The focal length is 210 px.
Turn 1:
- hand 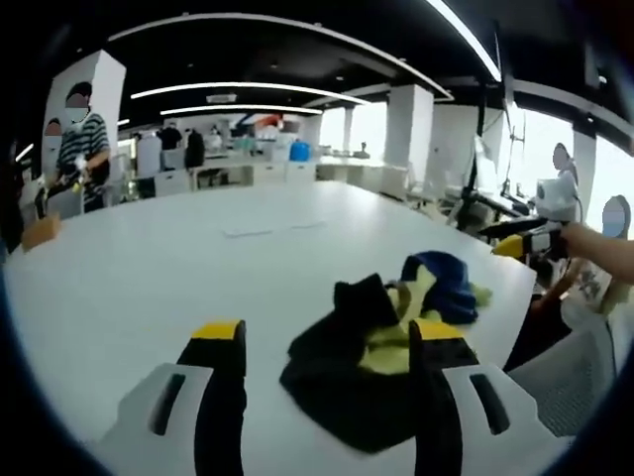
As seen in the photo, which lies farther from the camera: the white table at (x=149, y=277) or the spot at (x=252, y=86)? the spot at (x=252, y=86)
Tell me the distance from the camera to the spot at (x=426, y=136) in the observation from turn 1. 3.84 m
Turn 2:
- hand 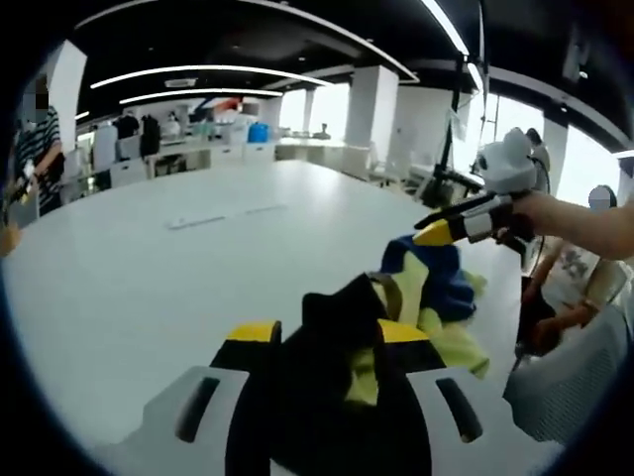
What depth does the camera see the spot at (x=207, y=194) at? 0.54 m
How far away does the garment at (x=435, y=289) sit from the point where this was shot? 0.24 m
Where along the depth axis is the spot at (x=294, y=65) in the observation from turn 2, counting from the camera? 3.86 m
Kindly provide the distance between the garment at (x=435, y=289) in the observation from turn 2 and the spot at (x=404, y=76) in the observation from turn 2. 5.21 m
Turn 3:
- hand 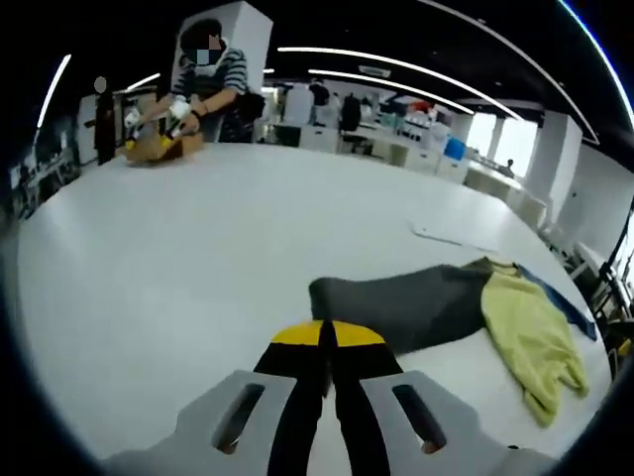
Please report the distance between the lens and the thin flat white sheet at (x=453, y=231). 0.45 m
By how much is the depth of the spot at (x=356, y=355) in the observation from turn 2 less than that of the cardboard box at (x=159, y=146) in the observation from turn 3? 0.44 m
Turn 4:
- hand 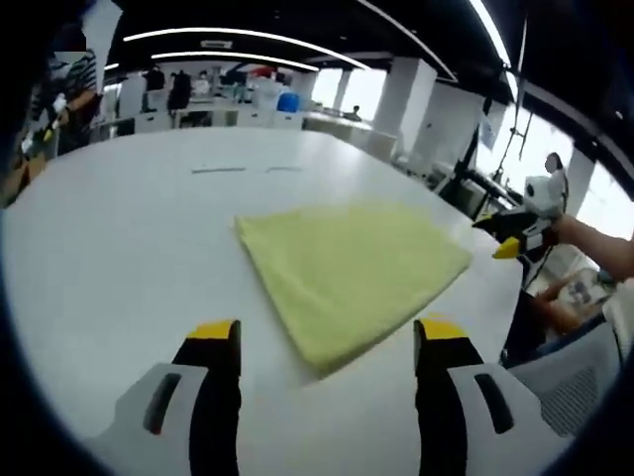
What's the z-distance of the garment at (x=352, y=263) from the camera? 0.27 m
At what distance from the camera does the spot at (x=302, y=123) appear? 2.26 m
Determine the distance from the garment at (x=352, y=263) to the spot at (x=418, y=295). 0.10 m
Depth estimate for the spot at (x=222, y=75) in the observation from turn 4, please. 3.93 m
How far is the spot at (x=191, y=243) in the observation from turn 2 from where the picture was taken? 0.32 m
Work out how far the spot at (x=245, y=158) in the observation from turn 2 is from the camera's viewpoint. 2.11 m
